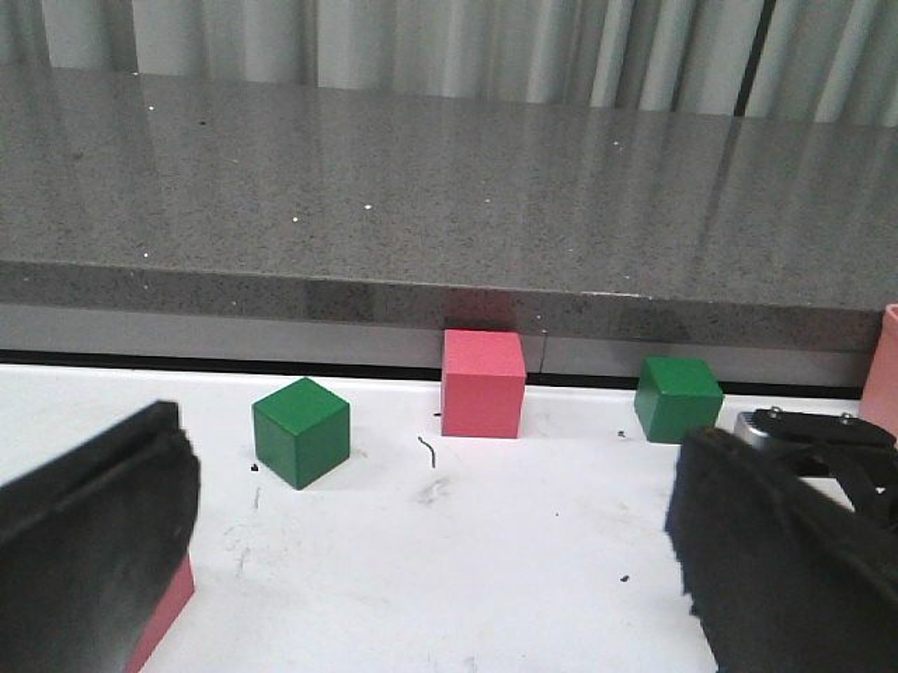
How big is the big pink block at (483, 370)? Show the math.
Real size: about 8.1 cm
Edges: (480, 437), (486, 332)
Apparent size = sqrt((486 - 480)^2 + (437 - 332)^2) = 105 px
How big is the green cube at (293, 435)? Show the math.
Real size: about 7.4 cm
Edges: (258, 459), (345, 401)
Apparent size = sqrt((345 - 258)^2 + (459 - 401)^2) = 105 px
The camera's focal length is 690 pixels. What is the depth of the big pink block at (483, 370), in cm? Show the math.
Distance = focal length * real size / apparent size = 690 * 8.1 / 105 = 53.2 cm
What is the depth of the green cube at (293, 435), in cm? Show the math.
Distance = focal length * real size / apparent size = 690 * 7.4 / 105 = 48.6 cm
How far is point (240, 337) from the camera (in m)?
0.568
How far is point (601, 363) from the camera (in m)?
0.584
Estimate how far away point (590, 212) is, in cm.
69.3
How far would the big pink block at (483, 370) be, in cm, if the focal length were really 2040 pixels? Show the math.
Distance = focal length * real size / apparent size = 2040 * 8.1 / 105 = 157.4 cm
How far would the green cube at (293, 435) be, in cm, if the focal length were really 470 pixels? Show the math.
Distance = focal length * real size / apparent size = 470 * 7.4 / 105 = 33.1 cm
